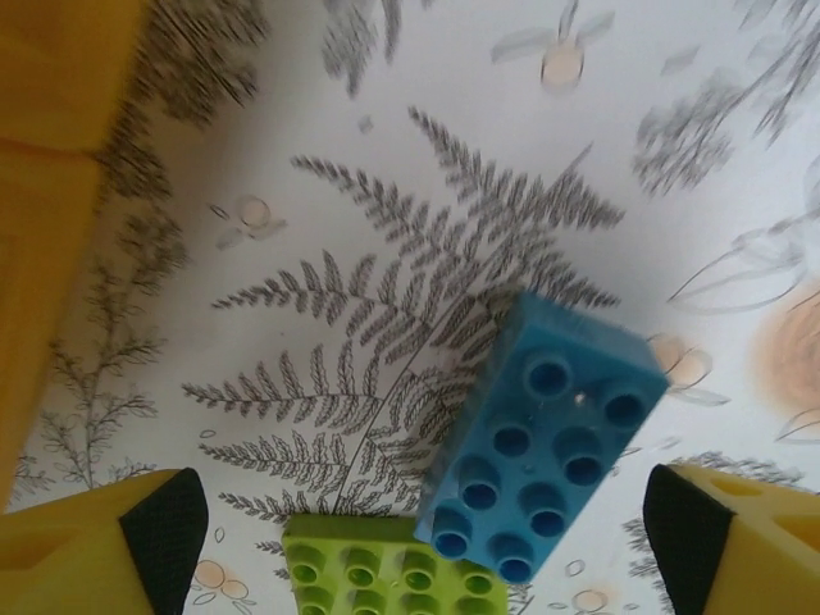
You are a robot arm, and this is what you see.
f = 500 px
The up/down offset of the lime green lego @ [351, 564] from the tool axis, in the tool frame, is 5 centimeters down.
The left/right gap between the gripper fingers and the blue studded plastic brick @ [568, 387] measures 3 centimeters right.
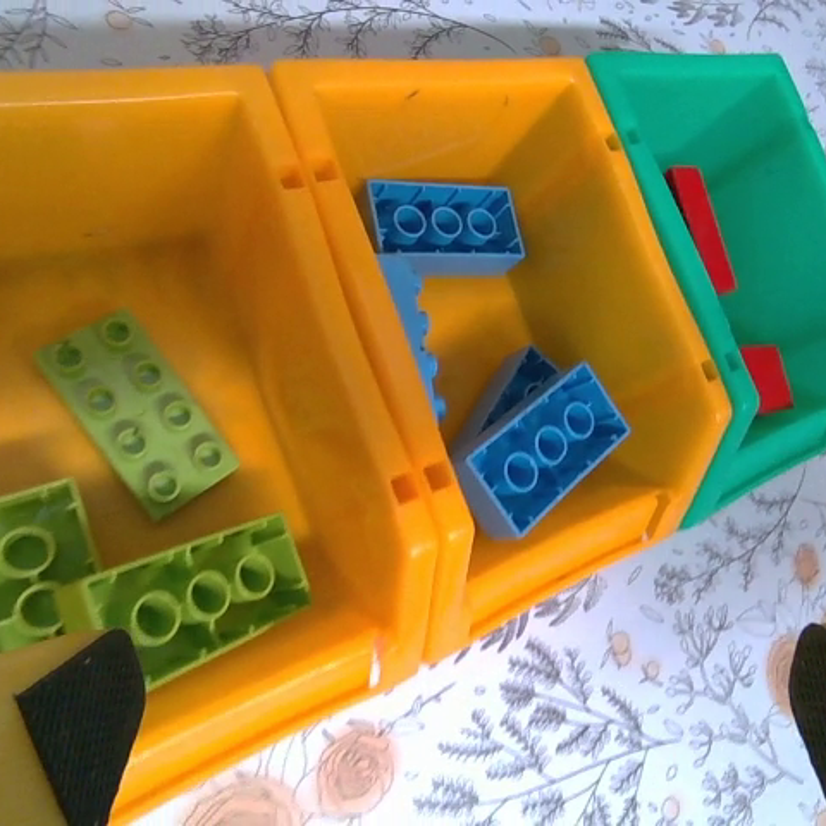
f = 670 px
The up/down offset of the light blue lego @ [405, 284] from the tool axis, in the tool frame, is 1 centimeter up.
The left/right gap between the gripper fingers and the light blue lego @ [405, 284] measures 2 centimeters left.
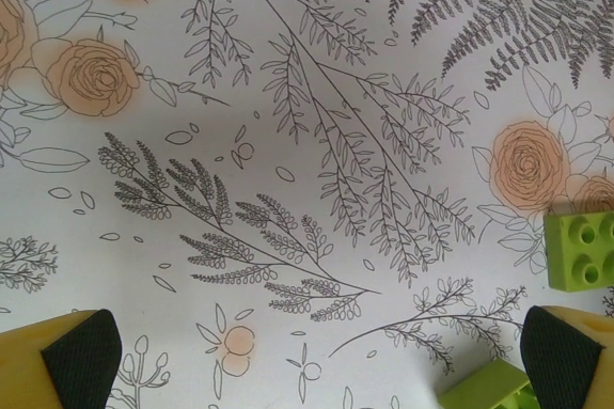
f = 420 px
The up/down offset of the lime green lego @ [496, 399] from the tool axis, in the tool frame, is 6 centimeters down.
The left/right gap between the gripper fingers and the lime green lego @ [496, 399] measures 6 centimeters right.
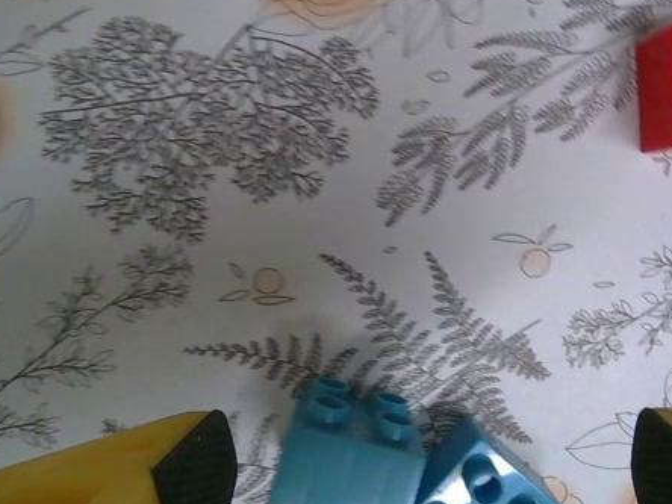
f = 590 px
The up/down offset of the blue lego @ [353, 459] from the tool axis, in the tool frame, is 3 centimeters down.
